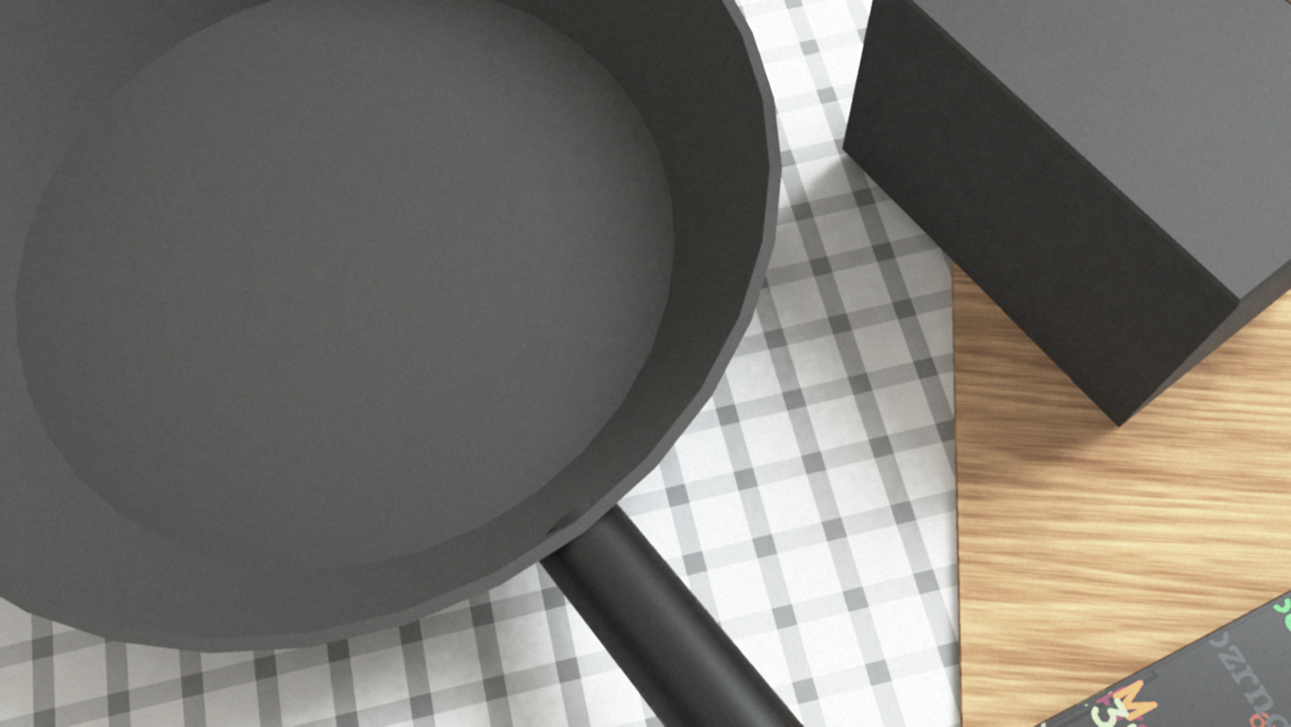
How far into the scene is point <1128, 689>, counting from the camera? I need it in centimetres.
Depth: 25.8 centimeters.
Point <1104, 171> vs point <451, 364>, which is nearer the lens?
Point <1104, 171>, by the look of it.
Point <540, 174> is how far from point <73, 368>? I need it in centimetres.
That's roughly 13.8 centimeters.
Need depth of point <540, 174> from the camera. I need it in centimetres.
Roughly 33.2 centimeters.
